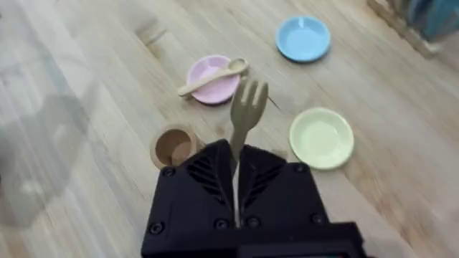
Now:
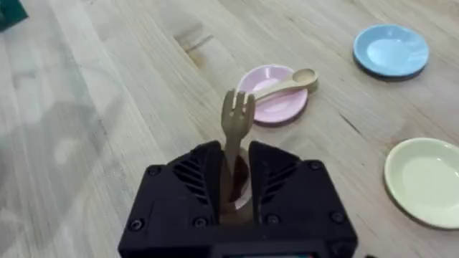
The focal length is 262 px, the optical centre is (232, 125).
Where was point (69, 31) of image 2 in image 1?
[42, 29]
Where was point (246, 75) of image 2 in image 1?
[194, 65]
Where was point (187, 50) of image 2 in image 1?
[146, 44]
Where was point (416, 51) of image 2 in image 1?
[321, 39]
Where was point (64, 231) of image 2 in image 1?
[68, 192]
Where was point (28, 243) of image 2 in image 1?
[43, 203]
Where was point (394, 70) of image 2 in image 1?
[305, 56]
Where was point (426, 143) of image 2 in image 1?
[318, 112]
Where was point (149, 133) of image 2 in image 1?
[122, 116]
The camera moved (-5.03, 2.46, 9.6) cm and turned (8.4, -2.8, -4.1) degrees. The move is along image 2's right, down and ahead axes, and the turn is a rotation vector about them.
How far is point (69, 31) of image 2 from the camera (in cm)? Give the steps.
Same point in image 1: (42, 29)
Lens distortion: small
With the camera's turn undone = (42, 29) rotated by (-8.4, 2.8, 4.1) degrees = (74, 61)
Shift in y = 61 - 31 = 30 px
Pixels from centre = 61 - 125 = -64 px
Depth = (focal length * move down - pixels from centre * move ahead) / shift = (262 * 2.46 - (-64) * 9.6) / 30 = (644.52 - (-614.4)) / 30 = 1258.92 / 30 = 42.0 cm
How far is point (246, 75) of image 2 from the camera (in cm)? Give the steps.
Same point in image 1: (194, 65)
Lens distortion: small
With the camera's turn undone = (194, 65) rotated by (-8.4, 2.8, 4.1) degrees = (211, 103)
Shift in x = 211 - 246 = -35 px
Pixels from centre = 211 - 232 = -21 px
Depth = (focal length * move right - pixels from centre * move ahead) / shift = (262 * (-5.03) - (-21) * 9.6) / (-35) = (-1317.86 - (-201.6)) / (-35) = -1116.26 / (-35) = 31.9 cm
